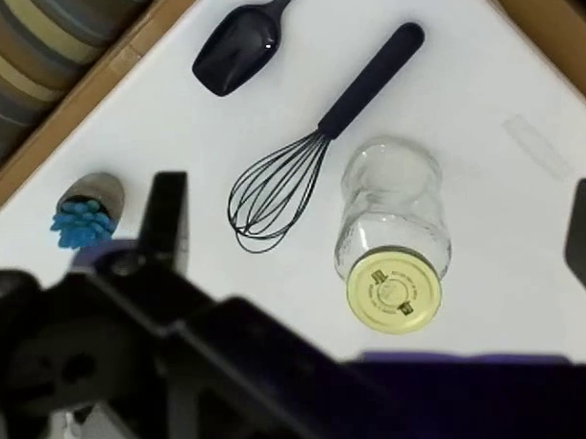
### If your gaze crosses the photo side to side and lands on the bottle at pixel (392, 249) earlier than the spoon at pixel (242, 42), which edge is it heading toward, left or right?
Left.

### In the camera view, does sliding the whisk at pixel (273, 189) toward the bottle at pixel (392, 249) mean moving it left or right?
Right.

